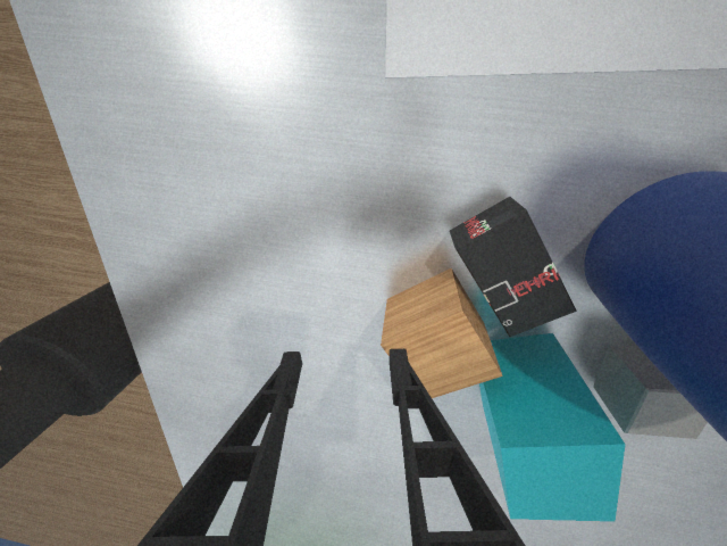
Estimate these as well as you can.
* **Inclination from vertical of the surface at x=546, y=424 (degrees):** 0°
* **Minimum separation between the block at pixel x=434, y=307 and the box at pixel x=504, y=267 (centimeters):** 0.9 cm
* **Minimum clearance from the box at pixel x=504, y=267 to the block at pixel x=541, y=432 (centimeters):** 2.2 cm
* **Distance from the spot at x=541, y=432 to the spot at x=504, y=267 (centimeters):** 7.3 cm
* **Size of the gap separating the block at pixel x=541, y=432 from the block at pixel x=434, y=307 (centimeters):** 1.1 cm
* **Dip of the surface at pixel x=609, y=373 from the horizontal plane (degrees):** 90°
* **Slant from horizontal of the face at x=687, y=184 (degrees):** 86°
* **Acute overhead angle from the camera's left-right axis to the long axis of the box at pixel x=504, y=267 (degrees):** 54°
